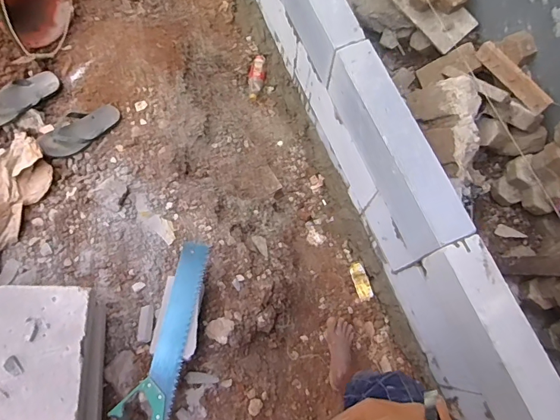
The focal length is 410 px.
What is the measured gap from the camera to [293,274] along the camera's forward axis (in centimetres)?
150.7

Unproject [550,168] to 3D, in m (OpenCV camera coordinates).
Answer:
(0.883, -0.137, 1.340)

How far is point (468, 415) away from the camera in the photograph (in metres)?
1.250

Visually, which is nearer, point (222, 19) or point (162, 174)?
point (162, 174)

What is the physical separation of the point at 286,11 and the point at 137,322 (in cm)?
116.6

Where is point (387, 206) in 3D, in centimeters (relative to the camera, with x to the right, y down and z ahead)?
(32.7, -1.0, 124.5)

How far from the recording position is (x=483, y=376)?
1.061 meters

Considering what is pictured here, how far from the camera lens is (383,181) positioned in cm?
120.1

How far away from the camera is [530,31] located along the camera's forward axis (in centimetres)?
143.1

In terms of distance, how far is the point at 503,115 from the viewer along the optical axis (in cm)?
143.2

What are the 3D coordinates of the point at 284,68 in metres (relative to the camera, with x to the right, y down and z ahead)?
(0.019, -0.598, 1.734)

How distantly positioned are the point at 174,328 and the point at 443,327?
0.761m

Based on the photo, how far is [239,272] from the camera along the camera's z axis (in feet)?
4.267

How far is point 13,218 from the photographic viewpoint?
1.227 meters

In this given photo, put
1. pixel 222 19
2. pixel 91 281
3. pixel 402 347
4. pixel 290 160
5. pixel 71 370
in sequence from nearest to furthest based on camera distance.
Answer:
pixel 71 370 → pixel 91 281 → pixel 402 347 → pixel 290 160 → pixel 222 19

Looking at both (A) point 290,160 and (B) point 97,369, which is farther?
(A) point 290,160

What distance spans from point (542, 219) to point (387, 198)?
64.2cm

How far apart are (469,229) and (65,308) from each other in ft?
3.207

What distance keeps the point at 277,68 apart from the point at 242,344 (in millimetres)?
1139

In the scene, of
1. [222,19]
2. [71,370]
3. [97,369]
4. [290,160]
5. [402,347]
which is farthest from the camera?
[222,19]

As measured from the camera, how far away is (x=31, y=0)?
4.849 feet

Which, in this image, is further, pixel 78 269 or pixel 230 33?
pixel 230 33

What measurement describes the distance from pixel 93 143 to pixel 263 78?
76.5 centimetres
